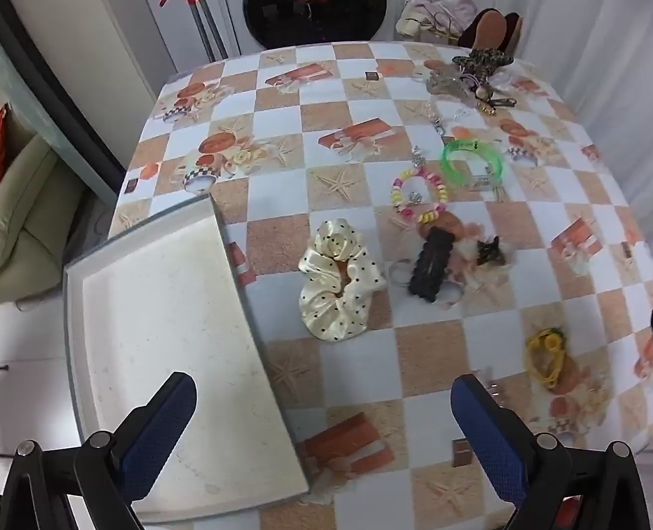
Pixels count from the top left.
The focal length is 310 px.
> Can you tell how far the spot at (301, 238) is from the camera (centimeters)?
29.9 cm.
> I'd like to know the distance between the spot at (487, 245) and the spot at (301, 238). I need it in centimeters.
18.4 cm.
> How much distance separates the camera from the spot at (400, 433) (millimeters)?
220 mm.
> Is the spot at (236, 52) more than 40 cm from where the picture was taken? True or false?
True.
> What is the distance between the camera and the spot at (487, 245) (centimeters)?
26.9 cm.
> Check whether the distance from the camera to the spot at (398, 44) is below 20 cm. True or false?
False.
